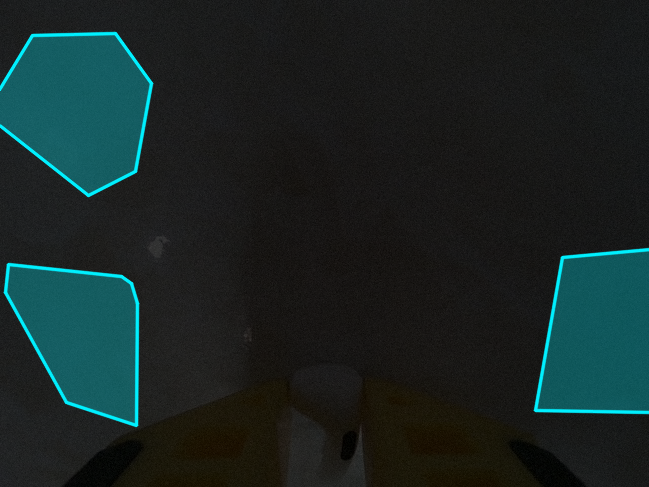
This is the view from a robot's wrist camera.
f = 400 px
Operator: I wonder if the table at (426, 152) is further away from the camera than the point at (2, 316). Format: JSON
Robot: {"value": false}
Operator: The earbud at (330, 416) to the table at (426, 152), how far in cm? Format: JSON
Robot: {"value_cm": 6.0}
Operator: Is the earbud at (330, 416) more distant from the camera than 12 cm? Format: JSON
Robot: {"value": false}
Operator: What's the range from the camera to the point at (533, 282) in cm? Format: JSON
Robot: {"value_cm": 8.1}
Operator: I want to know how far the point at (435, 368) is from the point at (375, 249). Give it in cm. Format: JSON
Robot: {"value_cm": 3.1}
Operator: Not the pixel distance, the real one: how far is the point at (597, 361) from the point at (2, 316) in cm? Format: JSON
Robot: {"value_cm": 14.5}
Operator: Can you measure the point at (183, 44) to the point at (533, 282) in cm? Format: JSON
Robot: {"value_cm": 8.7}
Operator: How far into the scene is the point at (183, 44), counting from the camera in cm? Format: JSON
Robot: {"value_cm": 8.2}
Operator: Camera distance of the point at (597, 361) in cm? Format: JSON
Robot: {"value_cm": 8.3}
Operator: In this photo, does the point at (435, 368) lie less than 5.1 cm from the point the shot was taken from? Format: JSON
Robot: {"value": false}
